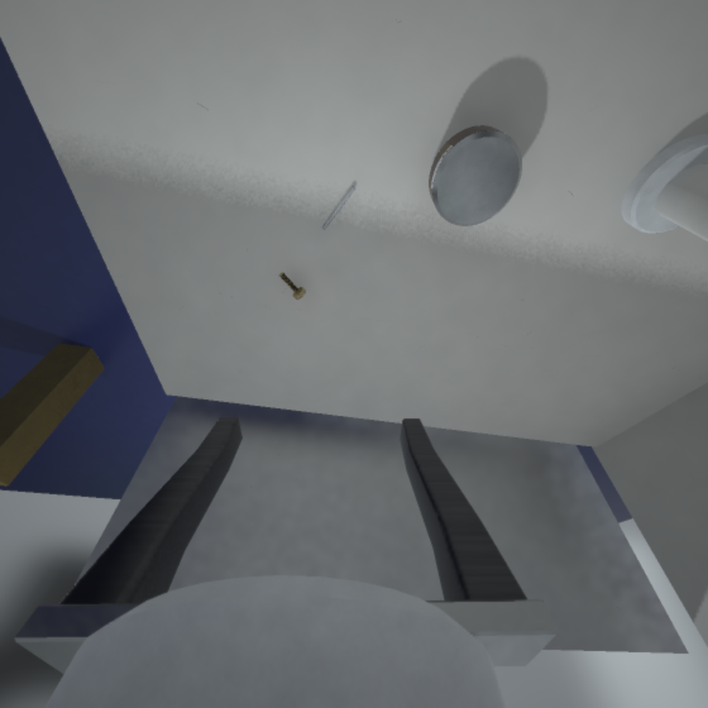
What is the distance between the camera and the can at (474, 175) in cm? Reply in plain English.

Somewhere near 28.3 centimetres.

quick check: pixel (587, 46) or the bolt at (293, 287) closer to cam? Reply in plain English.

Pixel (587, 46) sits closer.

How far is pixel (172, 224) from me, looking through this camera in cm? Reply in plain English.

I'd say 35.9 centimetres.

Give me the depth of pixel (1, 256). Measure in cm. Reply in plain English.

135.3 centimetres.

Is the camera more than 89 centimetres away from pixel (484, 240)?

no

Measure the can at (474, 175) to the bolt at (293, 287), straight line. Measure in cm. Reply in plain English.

Somewhere around 24.9 centimetres.

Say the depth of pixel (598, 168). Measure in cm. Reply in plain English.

Close to 30.7 centimetres.

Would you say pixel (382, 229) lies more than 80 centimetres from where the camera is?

no

